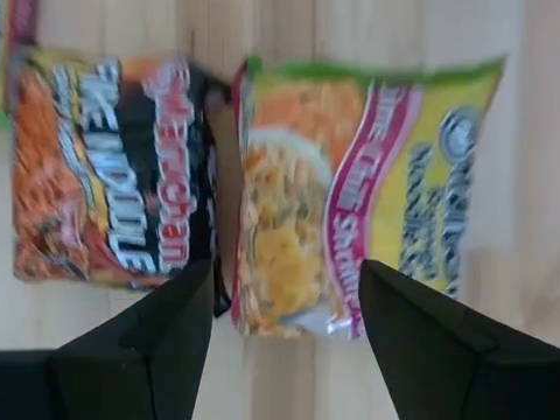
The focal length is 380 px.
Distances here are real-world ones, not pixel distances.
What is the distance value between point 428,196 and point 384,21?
0.099 meters

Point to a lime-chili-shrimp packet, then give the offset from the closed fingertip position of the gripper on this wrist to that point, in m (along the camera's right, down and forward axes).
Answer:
[343, 210], offset (0.022, -0.019, 0.046)

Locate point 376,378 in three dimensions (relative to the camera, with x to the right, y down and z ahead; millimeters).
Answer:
(51, 90, 204)

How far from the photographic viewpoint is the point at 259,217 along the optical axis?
0.161 m

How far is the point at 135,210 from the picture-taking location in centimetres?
16.6

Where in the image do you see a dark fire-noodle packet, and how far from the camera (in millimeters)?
(113, 175), 164 millimeters

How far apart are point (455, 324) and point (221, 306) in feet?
0.437

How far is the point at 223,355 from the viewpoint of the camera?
21.3cm

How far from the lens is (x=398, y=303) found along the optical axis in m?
0.084

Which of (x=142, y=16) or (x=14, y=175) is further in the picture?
(x=142, y=16)

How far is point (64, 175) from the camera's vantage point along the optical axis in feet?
0.548

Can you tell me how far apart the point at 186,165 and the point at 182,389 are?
4.16 inches

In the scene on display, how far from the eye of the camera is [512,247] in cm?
19.4

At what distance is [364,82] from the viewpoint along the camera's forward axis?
0.161 metres

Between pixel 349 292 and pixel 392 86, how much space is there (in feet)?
0.286

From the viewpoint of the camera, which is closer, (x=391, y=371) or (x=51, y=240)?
(x=391, y=371)

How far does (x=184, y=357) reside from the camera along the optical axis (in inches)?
2.96

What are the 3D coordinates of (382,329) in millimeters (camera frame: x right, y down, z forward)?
(24, 29, 92)

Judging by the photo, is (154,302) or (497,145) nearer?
(154,302)
